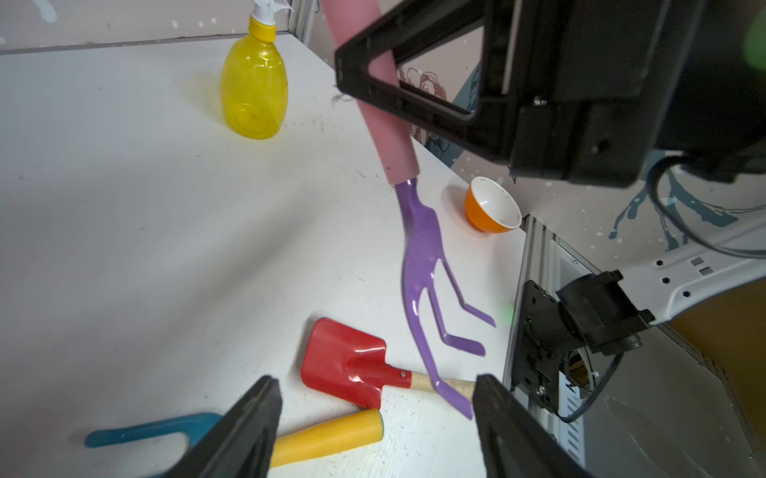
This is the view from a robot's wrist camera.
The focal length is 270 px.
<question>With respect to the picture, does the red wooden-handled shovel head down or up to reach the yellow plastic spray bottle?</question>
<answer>Up</answer>
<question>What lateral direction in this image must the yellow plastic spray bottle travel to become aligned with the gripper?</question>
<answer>Right</answer>
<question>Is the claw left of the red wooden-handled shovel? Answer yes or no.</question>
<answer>No</answer>
